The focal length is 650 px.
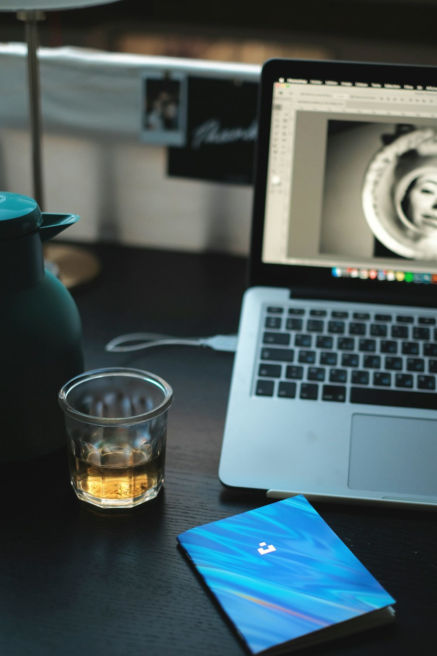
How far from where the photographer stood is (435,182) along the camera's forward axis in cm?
73

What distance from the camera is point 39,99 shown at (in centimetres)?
90

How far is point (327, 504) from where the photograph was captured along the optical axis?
57cm

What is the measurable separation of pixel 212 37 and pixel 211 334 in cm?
182

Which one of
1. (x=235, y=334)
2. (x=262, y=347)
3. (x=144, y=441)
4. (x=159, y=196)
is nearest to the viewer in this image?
(x=144, y=441)

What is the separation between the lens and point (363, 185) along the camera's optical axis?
2.40 feet

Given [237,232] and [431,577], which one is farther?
[237,232]

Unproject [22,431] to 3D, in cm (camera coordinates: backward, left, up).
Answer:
(-58, 17, -9)

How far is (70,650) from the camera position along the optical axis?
0.43 meters

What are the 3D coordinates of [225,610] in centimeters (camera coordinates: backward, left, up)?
(-45, 0, -20)

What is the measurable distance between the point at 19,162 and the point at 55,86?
142 mm

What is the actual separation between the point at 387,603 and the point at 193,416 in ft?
0.98

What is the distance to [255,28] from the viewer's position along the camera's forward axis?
243cm

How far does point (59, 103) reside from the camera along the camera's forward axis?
1.03 m

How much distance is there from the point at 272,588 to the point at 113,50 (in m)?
2.23

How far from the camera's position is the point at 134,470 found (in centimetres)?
55

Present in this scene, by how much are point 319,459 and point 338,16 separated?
220 cm

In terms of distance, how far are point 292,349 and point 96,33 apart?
2.09 metres

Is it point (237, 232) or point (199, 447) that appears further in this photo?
point (237, 232)

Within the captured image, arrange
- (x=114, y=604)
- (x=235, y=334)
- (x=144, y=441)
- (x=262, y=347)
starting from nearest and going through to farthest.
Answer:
(x=114, y=604) < (x=144, y=441) < (x=262, y=347) < (x=235, y=334)

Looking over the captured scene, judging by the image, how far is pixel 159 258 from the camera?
1.08 meters

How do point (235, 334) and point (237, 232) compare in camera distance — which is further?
point (237, 232)

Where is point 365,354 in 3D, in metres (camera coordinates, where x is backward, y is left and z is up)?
(-0.69, -0.15, -0.03)
